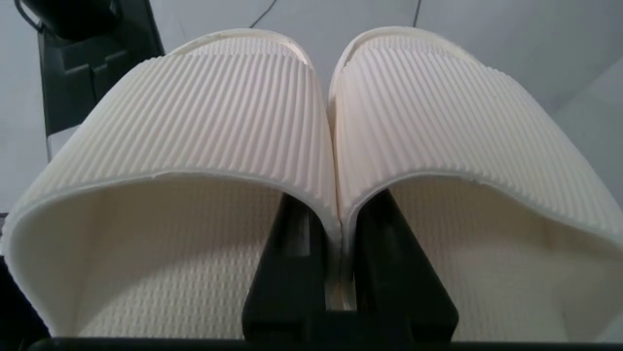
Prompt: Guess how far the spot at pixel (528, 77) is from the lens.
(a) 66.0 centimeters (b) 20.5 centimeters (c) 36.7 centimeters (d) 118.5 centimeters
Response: (c)

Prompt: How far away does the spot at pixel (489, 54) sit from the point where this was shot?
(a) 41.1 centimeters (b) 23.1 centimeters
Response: (a)

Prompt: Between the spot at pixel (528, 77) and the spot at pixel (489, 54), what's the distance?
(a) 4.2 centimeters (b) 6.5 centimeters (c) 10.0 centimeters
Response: (b)

